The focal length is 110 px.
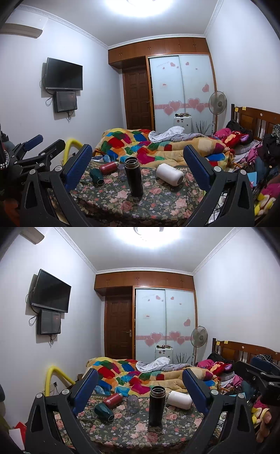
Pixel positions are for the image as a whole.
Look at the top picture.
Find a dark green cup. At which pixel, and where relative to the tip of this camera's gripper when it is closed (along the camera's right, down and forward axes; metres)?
(96, 176), offset (-0.220, 0.296, 0.366)

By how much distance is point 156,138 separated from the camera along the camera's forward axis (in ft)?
4.206

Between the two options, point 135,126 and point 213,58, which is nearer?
point 213,58

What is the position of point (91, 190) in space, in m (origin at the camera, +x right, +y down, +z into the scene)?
(-0.241, 0.403, 0.439)

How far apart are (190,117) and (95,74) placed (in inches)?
83.92

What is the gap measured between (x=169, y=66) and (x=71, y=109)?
2.161 meters

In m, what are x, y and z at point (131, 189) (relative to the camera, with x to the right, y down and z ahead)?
(-0.023, 0.329, 0.401)

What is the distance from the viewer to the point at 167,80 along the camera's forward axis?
2268mm

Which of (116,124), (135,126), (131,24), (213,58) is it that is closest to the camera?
(131,24)

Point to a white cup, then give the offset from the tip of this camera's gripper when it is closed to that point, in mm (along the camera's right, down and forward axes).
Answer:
(169, 173), offset (156, 243, 316)

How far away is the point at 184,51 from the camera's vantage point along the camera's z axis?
2.000 m

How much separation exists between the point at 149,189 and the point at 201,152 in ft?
1.808

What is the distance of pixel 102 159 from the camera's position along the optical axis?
3.100 feet

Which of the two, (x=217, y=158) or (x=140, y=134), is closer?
(x=217, y=158)

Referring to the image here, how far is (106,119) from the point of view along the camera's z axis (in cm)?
248.6

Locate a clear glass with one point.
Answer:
[122, 172]

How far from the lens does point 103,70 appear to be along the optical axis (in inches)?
94.10

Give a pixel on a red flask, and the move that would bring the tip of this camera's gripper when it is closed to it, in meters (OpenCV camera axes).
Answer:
(108, 167), offset (-0.175, 0.287, 0.467)

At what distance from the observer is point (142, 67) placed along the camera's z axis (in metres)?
2.973

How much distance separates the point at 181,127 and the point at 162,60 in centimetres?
169.1

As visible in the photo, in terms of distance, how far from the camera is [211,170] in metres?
0.068
